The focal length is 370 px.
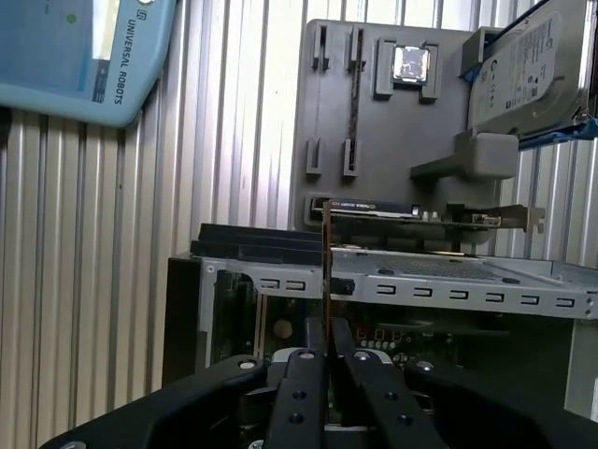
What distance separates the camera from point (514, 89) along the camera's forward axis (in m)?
0.302

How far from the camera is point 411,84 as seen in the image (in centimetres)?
36.8

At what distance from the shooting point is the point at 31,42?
0.342 meters

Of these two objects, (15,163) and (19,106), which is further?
(15,163)

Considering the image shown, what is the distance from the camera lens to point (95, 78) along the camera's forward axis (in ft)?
1.129

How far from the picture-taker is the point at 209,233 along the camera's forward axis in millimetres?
245

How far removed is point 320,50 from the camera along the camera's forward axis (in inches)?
14.40

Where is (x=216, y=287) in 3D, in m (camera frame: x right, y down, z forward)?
(-0.051, 0.036, 0.225)

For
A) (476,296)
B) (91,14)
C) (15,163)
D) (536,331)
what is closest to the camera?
(476,296)

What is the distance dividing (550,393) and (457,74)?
29.9 centimetres

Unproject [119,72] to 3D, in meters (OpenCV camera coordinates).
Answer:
(-0.169, -0.146, 0.342)

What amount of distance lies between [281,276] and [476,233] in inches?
10.22

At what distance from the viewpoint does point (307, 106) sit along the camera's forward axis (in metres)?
0.374

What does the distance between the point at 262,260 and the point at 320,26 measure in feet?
0.811

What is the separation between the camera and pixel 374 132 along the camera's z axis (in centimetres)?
37.6

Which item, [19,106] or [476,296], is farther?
[19,106]

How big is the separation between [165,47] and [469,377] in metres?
0.368

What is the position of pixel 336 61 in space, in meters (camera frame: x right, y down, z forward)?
(0.037, -0.169, 0.371)

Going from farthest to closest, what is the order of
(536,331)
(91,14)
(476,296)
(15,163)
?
1. (15,163)
2. (91,14)
3. (536,331)
4. (476,296)

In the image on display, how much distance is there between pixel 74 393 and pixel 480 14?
1.934 feet

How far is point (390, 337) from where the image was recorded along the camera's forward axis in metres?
0.378

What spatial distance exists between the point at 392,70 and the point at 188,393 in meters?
0.354

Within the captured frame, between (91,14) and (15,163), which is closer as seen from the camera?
(91,14)
